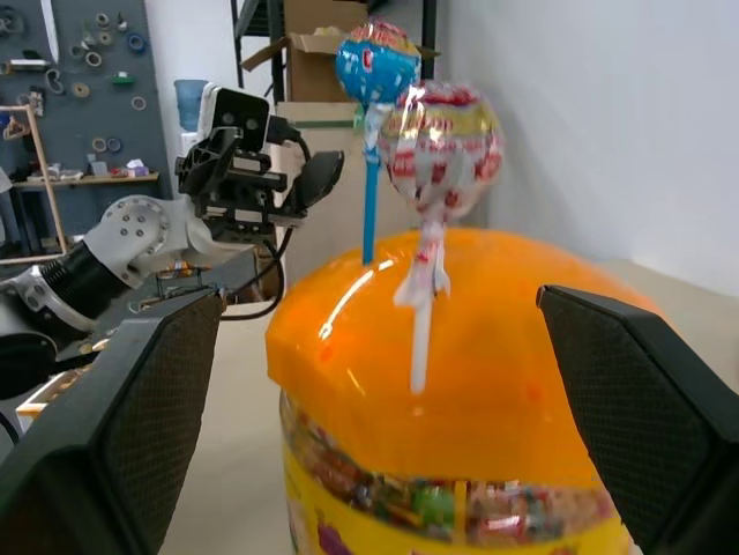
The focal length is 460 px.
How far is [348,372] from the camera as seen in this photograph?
148 millimetres

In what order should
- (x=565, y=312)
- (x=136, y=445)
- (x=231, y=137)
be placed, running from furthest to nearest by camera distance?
1. (x=231, y=137)
2. (x=565, y=312)
3. (x=136, y=445)

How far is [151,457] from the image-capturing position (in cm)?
6.5

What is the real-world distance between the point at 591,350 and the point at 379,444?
0.078 m

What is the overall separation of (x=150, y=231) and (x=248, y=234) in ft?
0.253

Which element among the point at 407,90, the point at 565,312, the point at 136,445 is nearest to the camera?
the point at 136,445

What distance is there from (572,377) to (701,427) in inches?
1.23

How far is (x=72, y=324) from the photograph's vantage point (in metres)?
0.331

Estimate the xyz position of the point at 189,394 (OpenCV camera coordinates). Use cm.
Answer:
(-3.1, 2.1, 8.0)

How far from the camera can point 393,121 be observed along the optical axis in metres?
0.142

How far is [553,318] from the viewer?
0.328ft

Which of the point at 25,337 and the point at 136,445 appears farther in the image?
the point at 25,337

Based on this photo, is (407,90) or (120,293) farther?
(120,293)

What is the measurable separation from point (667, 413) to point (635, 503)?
1.7 centimetres

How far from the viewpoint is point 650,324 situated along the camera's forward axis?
0.246 ft

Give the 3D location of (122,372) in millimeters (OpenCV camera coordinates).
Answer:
(-34, 14, 64)

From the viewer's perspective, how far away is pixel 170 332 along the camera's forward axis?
74mm

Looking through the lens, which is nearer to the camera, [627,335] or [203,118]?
[627,335]

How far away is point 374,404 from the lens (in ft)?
0.458

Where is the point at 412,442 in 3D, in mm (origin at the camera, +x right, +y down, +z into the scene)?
(15, 50, 137)

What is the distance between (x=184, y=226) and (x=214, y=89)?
10.0 cm

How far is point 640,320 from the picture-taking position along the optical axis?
76 millimetres

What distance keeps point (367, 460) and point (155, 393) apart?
0.302 feet
